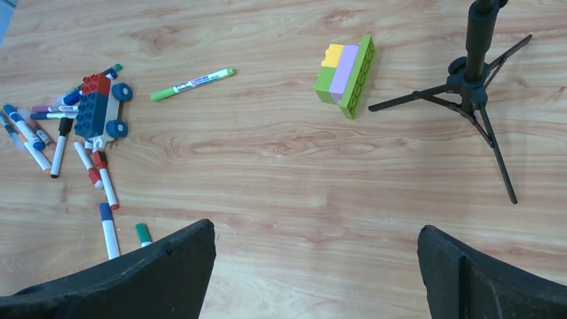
Measured at the fingertips, my distance to the green pen near (226, 73) is 16.0 inches.
